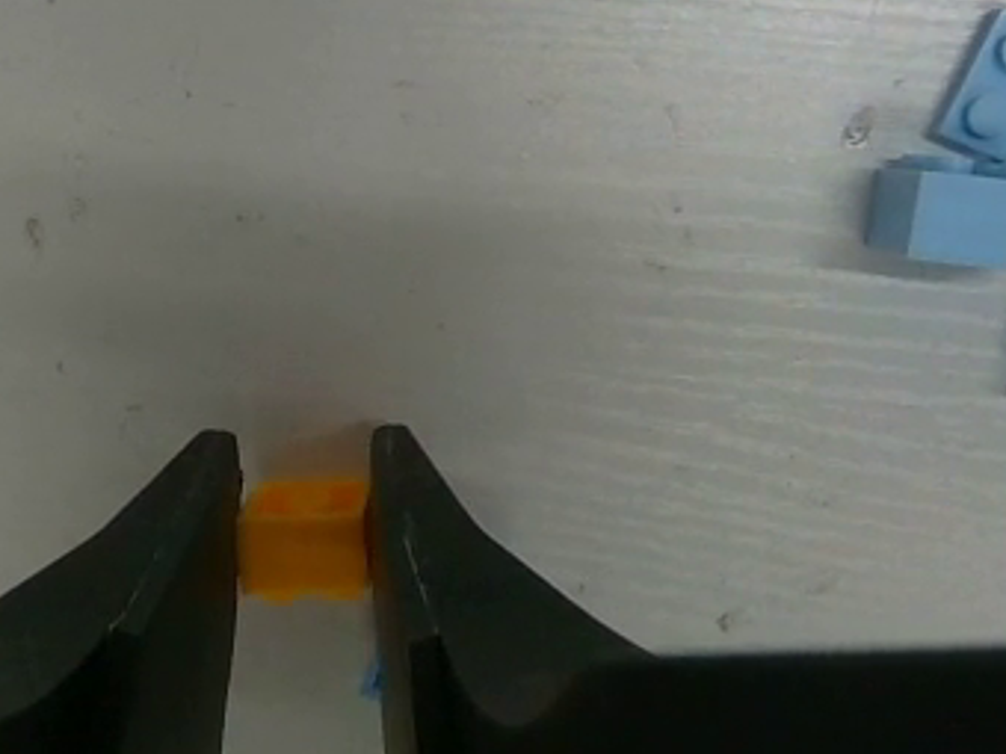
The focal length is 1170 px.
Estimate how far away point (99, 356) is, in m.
0.157
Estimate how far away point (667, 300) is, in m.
0.146
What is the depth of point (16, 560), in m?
0.163
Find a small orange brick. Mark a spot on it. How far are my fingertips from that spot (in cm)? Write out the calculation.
Where the fingertips would meet: at (304, 452), depth ≈ 14.9 cm
Small orange brick: at (303, 527), depth ≈ 13.9 cm
Forward = object depth − fingertip depth = 13.9 − 14.9 = -1.0 cm
Right of the fingertips ≈ 0.0 cm
Down from the fingertips ≈ 0.8 cm
Straight-line distance = √(forward² + right² + down²) = √((-1.0)² + 0.0² + 0.8²) = 1.3 cm
